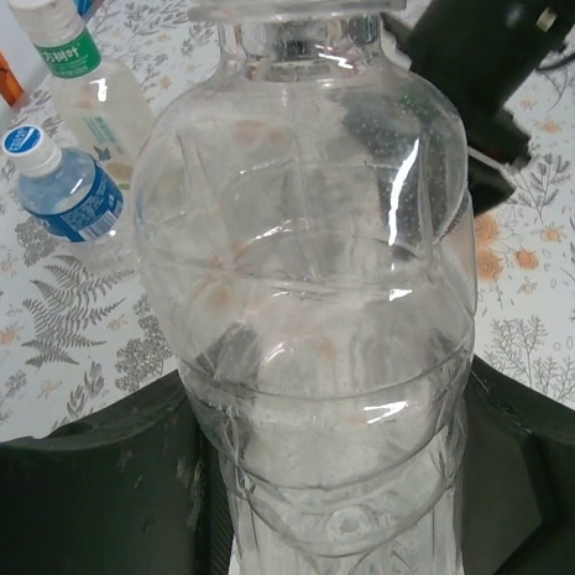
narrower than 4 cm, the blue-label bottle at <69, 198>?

No.

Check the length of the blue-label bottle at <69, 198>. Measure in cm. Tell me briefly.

Around 14.2 cm, longest side.

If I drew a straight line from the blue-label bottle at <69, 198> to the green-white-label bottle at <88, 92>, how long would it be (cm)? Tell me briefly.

Best guess: 9.5 cm.

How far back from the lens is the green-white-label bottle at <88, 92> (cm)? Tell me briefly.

38.9 cm, roughly.

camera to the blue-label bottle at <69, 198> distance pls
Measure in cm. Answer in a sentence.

That's 36.1 cm.

